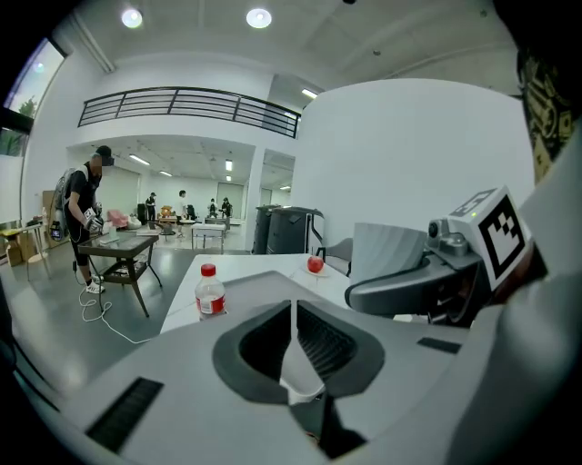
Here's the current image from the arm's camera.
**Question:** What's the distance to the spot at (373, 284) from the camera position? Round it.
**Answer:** 0.1 meters

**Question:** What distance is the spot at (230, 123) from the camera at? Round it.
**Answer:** 2.3 meters

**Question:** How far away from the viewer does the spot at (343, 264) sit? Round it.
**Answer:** 1.6 meters

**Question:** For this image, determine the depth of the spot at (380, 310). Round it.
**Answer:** 0.1 meters

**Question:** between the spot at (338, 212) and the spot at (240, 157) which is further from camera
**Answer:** the spot at (240, 157)

